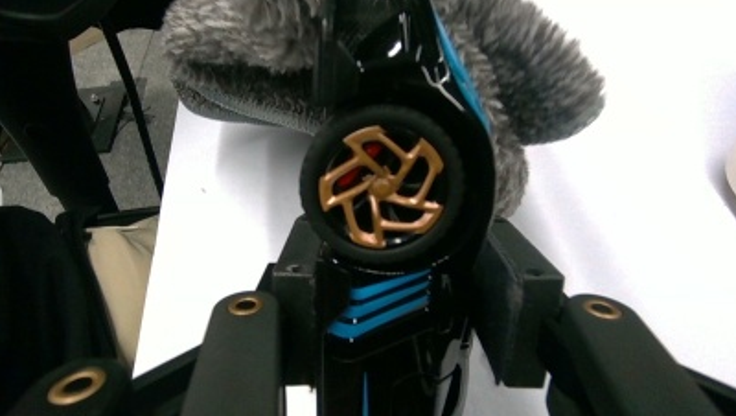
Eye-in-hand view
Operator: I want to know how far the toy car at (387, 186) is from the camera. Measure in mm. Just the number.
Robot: 66
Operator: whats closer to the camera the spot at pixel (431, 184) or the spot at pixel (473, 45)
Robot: spot at pixel (431, 184)
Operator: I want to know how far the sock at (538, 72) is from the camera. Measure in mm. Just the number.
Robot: 106
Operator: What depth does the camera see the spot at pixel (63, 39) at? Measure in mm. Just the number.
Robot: 285
